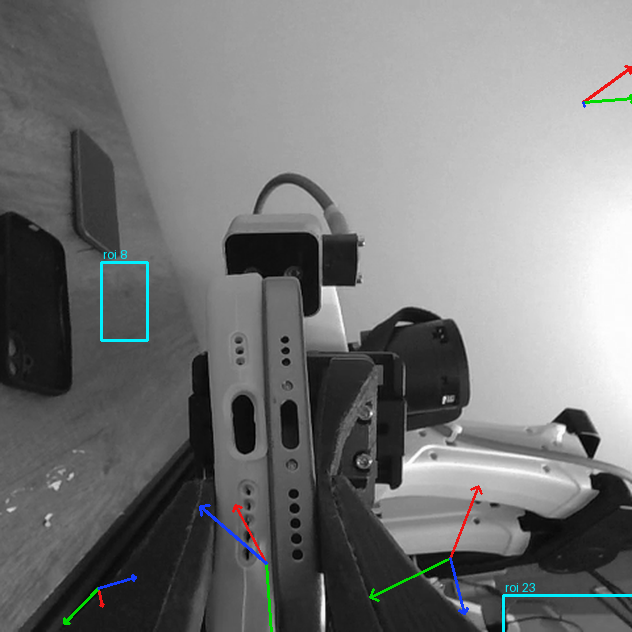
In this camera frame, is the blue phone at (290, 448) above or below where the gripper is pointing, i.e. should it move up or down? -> up
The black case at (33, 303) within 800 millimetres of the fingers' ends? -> yes
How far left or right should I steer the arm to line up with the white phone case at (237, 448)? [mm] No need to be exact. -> left by 5 millimetres
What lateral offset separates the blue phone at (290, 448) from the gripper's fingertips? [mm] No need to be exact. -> right by 5 millimetres
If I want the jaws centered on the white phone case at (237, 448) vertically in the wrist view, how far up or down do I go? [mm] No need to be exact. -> up by 9 millimetres
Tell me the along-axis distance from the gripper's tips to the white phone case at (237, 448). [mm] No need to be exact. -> roughly 6 millimetres
